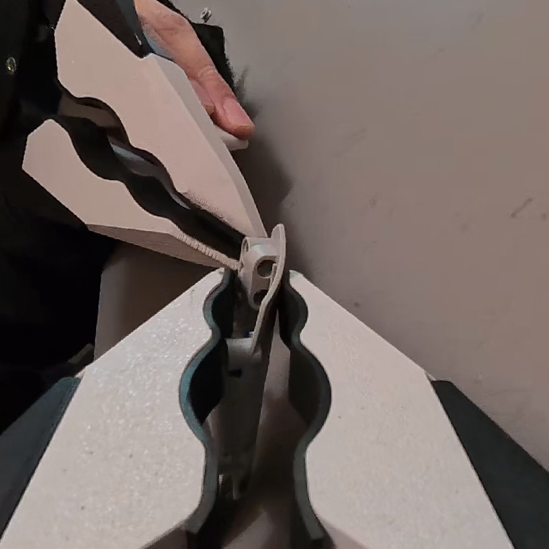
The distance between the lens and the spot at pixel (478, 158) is 0.16 m.
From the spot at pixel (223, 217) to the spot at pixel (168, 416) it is 0.09 m.
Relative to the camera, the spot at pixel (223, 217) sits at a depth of 0.16 m.
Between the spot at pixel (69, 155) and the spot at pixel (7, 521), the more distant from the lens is the spot at pixel (69, 155).
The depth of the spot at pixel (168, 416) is 0.08 m.
